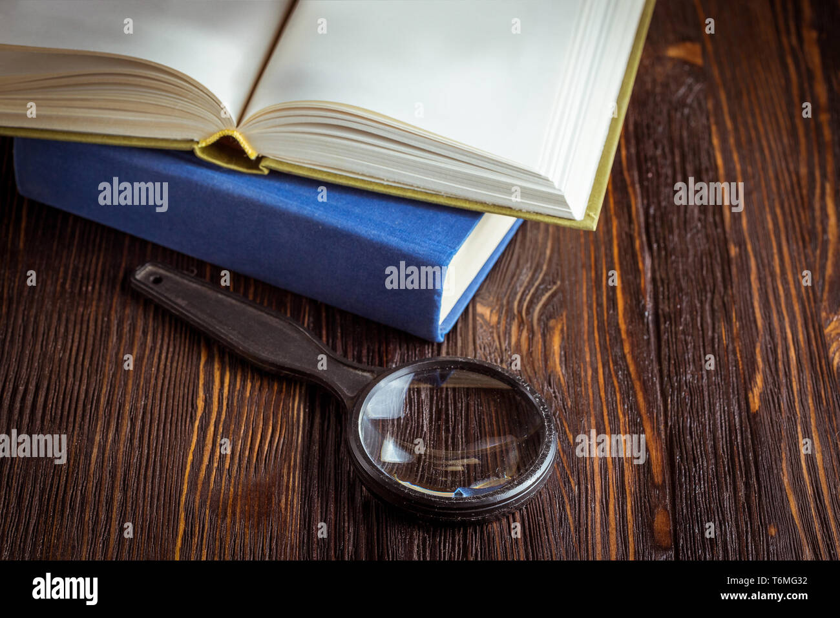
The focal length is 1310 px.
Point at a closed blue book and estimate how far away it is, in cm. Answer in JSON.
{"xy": [279, 226], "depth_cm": 55.2}
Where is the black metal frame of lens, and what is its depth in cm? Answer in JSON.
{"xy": [445, 503], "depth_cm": 47.8}
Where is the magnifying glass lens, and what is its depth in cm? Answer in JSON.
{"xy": [451, 431], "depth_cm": 50.5}
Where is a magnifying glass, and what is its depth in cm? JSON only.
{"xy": [393, 410], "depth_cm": 51.0}
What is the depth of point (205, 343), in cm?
55.8
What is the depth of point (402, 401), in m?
0.513
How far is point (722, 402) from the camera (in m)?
0.536
